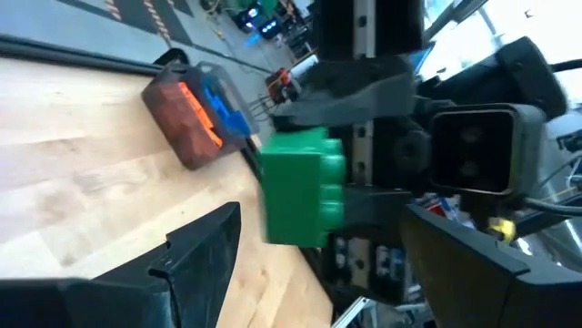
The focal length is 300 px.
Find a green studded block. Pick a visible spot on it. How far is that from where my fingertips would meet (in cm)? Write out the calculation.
Where the fingertips would meet: at (320, 219), depth ~ 11.0 cm
Green studded block: at (302, 156), depth ~ 9.5 cm
Ahead = object depth - fingertip depth = 9.5 - 11.0 = -1.5 cm
Right of the fingertips ~ -0.7 cm
Down from the fingertips ~ -2.3 cm
Straight-line distance = sqrt(ahead**2 + right**2 + down**2) = sqrt((-1.5)**2 + (-0.7)**2 + (-2.3)**2) = 2.8 cm
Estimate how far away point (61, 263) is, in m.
0.300
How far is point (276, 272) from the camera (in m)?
0.664
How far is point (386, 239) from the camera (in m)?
0.162
